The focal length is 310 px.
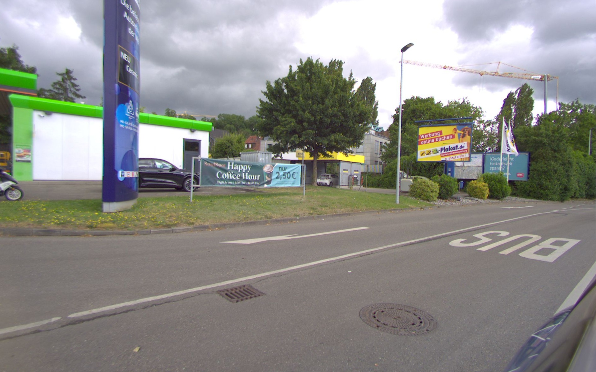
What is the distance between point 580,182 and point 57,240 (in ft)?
127

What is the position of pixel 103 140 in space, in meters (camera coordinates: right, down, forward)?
(-5.24, -1.12, 8.49)

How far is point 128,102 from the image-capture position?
9069mm

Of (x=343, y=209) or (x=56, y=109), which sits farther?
(x=56, y=109)

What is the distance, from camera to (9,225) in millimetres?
6736

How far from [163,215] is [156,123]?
509 inches

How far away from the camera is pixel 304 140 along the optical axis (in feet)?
65.1

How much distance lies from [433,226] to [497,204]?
1355 centimetres

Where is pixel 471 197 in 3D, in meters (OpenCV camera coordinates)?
(12.73, 1.07, 22.08)

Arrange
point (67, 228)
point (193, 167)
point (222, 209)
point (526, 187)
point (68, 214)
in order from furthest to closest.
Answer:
point (526, 187), point (193, 167), point (222, 209), point (68, 214), point (67, 228)

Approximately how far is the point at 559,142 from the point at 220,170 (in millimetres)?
33424

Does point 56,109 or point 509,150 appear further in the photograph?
point 509,150

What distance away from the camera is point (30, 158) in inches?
622

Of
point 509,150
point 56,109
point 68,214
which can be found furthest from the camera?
point 509,150

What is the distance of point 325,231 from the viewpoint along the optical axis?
29.0ft

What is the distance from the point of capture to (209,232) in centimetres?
790

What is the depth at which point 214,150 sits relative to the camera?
1088 inches

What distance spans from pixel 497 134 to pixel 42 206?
3913 centimetres

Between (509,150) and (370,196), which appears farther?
(509,150)

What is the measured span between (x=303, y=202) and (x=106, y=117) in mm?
7263

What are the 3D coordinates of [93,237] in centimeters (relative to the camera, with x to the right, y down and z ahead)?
(-444, 118, 683)

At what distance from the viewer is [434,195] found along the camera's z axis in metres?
19.0

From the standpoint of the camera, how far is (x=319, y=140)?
721 inches
